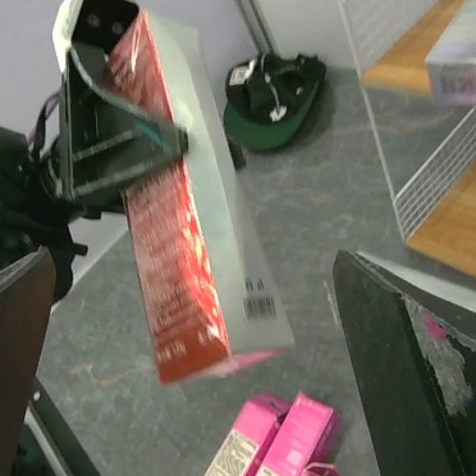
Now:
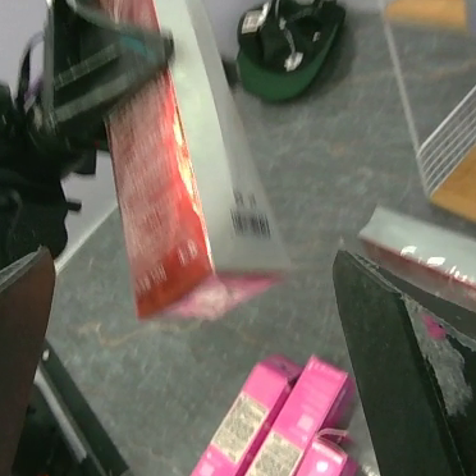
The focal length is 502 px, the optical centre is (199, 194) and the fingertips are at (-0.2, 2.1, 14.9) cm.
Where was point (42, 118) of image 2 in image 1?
[63, 187]
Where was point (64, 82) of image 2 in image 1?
[82, 156]
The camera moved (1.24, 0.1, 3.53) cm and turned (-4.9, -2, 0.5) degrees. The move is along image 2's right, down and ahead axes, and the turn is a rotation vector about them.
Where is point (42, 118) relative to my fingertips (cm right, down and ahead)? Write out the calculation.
In image 1: (63, 187)
Lens distortion: small
Without the rotation = (63, 187) rotated by (4.9, 2, -0.5) degrees = (81, 145)
Disparity in x = 81 - 42 = 39 px
Pixels from centre = 81 - 199 = -118 px
Depth = (focal length * move right - pixels from centre * move ahead) / disparity = (502 * 1.24 - (-118) * 3.53) / 39 = (622.48 - (-416.54)) / 39 = 1039.02 / 39 = 26.6 cm
Right of the camera = (x - centre x) * depth / focal length = (42 - 199) * 26.6 / 502 = -8.3 cm
Down from the camera = (y - centre y) * depth / focal length = (118 - 194) * 26.6 / 502 = -4.0 cm
From the fingertips = (right, down, depth) - fingertips = (-8.3, -4.0, 26.6) - (-0.2, 2.1, 14.9) = (-8.1, -6.1, 11.7) cm
Between the fingers? no
